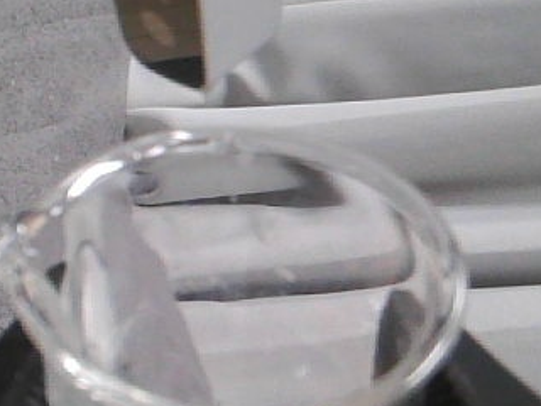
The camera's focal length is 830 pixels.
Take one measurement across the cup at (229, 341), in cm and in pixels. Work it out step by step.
Actual size ≈ 4.9 cm
Edges: (36, 341), (453, 341)
Apparent size = 453 - 36 = 417 px
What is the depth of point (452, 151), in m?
0.675
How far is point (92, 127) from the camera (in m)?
0.674
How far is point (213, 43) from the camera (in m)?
0.134
